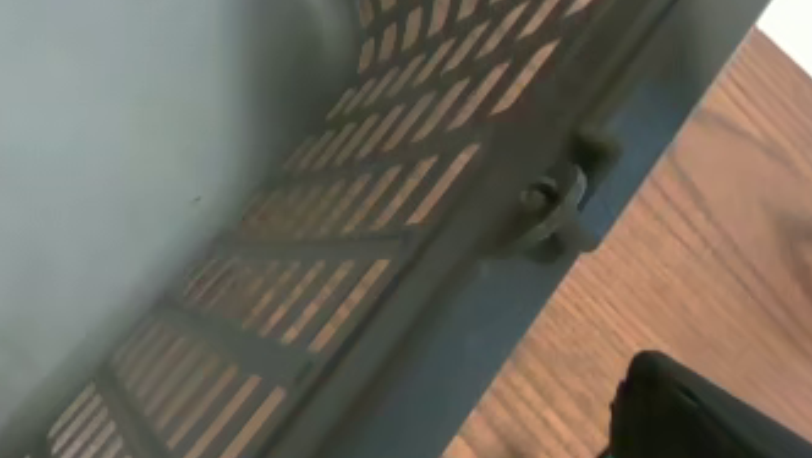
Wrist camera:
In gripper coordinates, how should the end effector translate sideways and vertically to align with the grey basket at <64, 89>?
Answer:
Left: 4.2 inches; down: 3.2 inches.
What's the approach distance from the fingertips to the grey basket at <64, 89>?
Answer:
10.7 inches.
